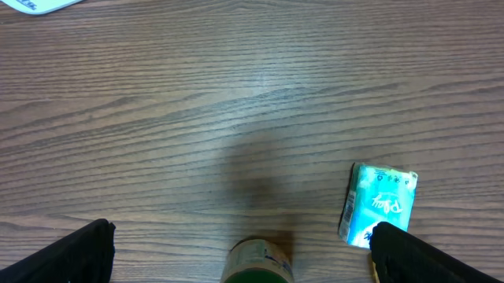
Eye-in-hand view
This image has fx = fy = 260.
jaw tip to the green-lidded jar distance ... 0.119 m
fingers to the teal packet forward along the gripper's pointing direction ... 0.111 m
